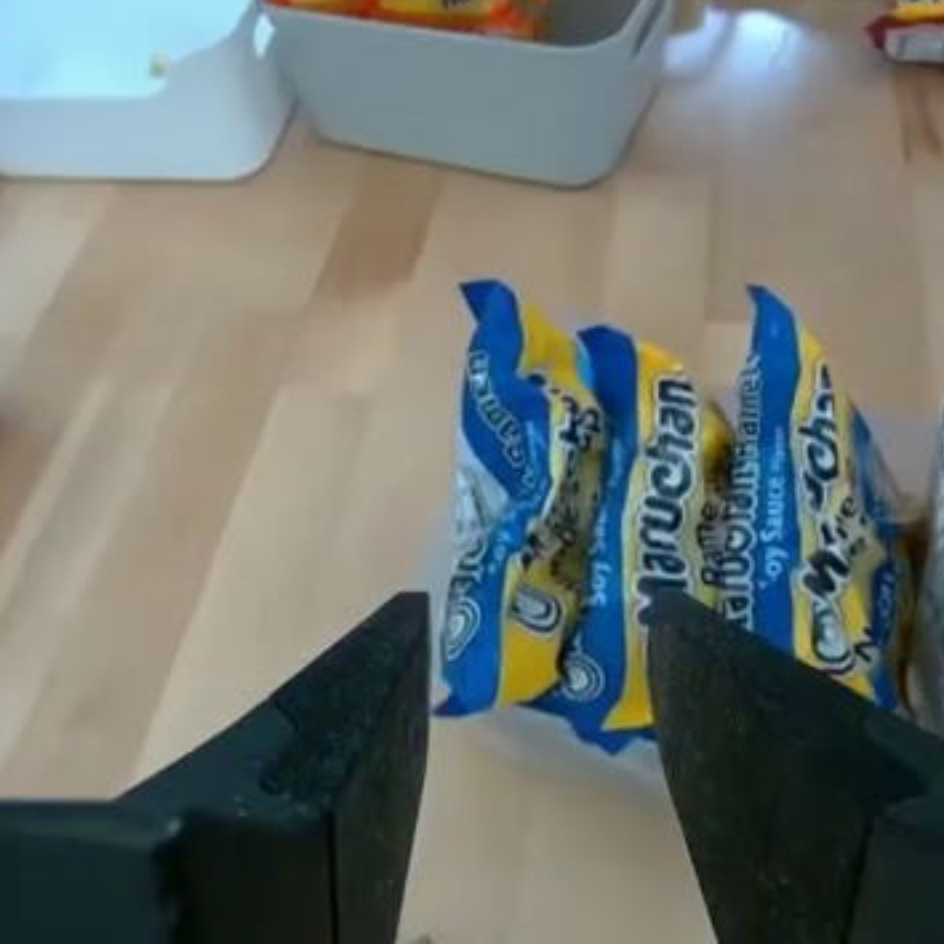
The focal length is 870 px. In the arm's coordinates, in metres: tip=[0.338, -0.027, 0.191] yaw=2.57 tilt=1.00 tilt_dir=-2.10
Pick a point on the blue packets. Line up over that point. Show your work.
Blue packets: at (798, 529)
Going straight down, the gripper lands at: (543, 918)
Offset right in the picture ≈ 0.070 m
Offset up in the picture ≈ 0.070 m
Picture right, in the arm's axes = (cos(yaw), sin(yaw)) = (cos(2.57), sin(2.57)) = (-0.841, 0.541)
Picture up, in the arm's axes = (-sin(yaw), cos(yaw)) = (-0.541, -0.841)
Move = offset right × picture right + offset up × picture up = 0.070 × (-0.841, 0.541) + 0.070 × (-0.541, -0.841) = (-0.097, -0.021) m
New position = tip + move = (0.338, -0.027) + (-0.097, -0.021) = (0.241, -0.048) m
Distance to move = √((-0.097)² + (-0.021)²) = 0.099 m
Lined up before moving (within 0.02 m)? 0.099 ≥ 0.02, so no
